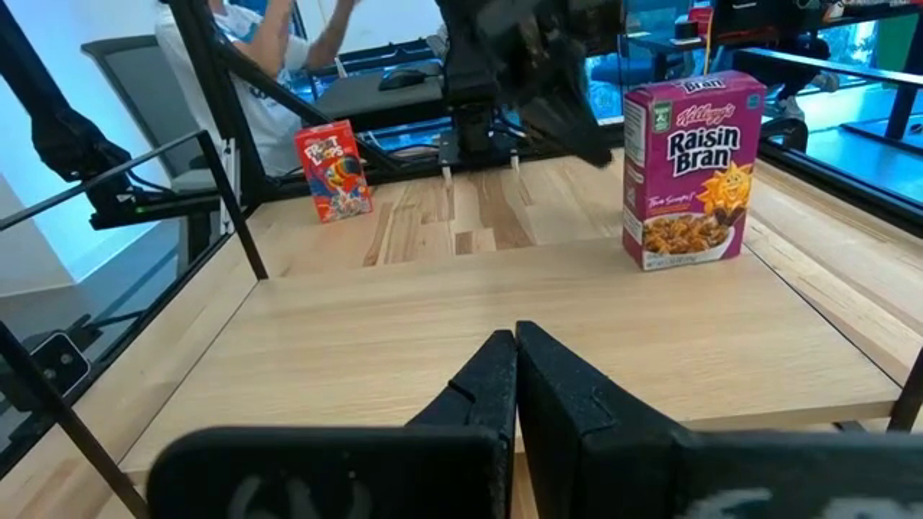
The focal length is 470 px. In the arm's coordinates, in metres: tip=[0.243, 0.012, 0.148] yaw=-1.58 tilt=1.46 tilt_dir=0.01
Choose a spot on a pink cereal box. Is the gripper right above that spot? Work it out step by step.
Pink cereal box: pixel (694, 117)
Spot straight below the gripper: below the picture
Offset right in the picture ≈ 0.127 m
Offset up in the picture ≈ 0.208 m
Picture right, in the arm's axes = (cos(yaw), sin(yaw)) = (cos(-1.58), sin(-1.58)) = (-0.009, -1.000)
Picture up, in the arm's axes = (-sin(yaw), cos(yaw)) = (1.000, -0.009)
Move = offset right × picture right + offset up × picture up = 0.127 × (-0.009, -1.000) + 0.208 × (1.000, -0.009) = (0.207, -0.129) m
New position = tip + move = (0.243, 0.012) + (0.207, -0.129) = (0.450, -0.117) m
Length of the move = √(0.207² + (-0.129)²) = 0.244 m
Lined up (within 0.02 m)? 0.244 ≥ 0.02, so no
